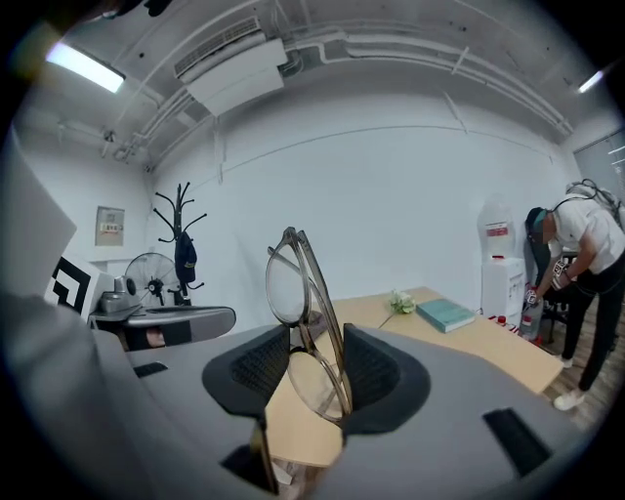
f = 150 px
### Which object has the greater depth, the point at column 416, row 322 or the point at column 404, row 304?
the point at column 404, row 304

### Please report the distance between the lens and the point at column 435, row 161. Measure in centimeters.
104.4 centimetres

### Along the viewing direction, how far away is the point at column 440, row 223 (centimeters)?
105.1 centimetres

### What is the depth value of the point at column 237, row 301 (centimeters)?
144.2 centimetres

